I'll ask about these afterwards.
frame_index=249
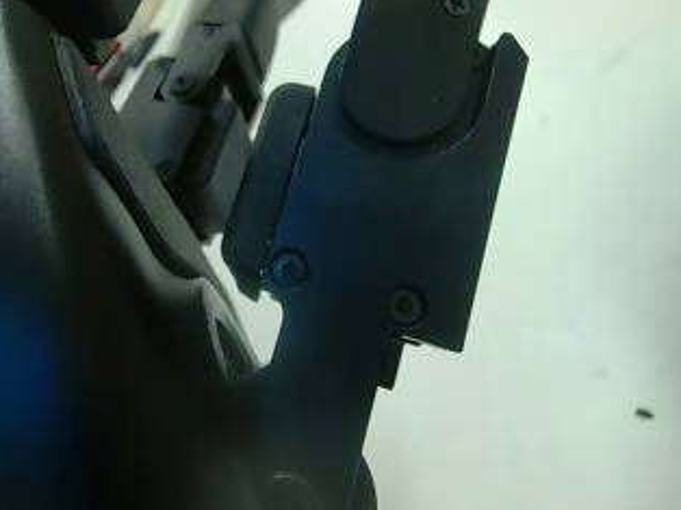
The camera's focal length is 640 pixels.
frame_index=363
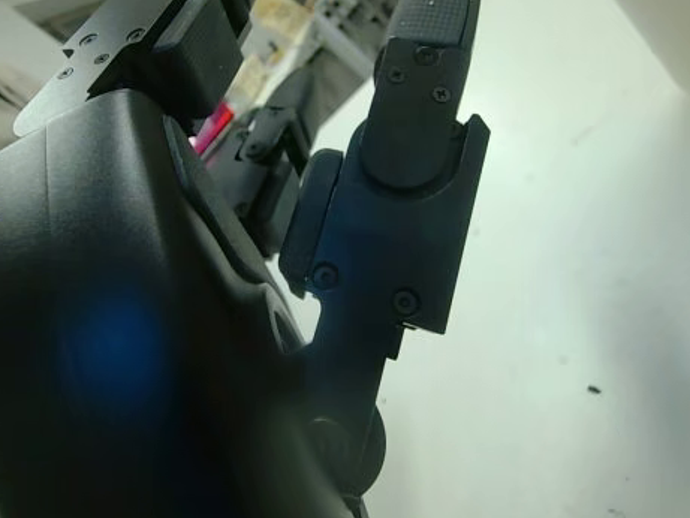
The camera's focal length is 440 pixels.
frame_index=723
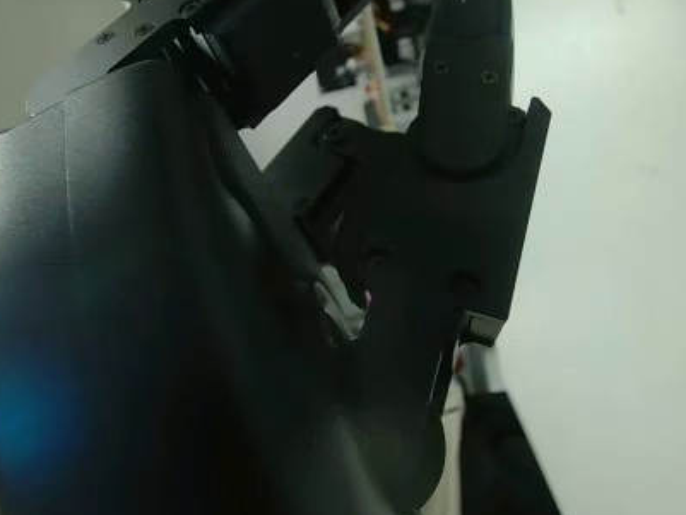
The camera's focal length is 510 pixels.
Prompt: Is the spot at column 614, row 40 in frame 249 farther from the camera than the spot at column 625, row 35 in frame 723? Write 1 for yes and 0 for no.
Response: 1

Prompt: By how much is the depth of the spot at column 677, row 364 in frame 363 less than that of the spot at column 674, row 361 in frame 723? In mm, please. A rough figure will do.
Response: 92

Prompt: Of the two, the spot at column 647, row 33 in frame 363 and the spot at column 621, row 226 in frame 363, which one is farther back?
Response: spot at column 621, row 226 in frame 363

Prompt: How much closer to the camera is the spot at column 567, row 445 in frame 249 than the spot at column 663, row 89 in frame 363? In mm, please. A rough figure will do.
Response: 30

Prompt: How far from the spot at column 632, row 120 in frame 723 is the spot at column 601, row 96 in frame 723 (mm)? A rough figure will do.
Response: 26

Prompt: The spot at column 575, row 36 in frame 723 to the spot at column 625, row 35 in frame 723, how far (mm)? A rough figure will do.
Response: 48

